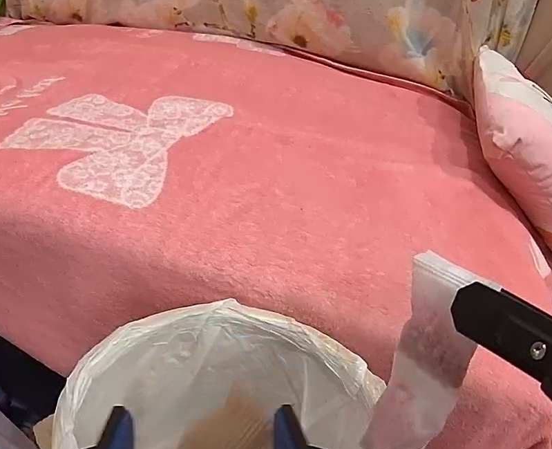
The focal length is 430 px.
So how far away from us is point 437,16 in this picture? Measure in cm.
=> ~75.4 centimetres.
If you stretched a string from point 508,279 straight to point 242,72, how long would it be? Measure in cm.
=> ~52.0 centimetres.
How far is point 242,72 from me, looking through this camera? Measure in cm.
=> ~70.2 centimetres.
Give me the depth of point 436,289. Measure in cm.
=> ~14.6 centimetres.
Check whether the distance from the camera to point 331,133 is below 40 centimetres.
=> No.
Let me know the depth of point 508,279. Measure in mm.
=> ~433 millimetres.
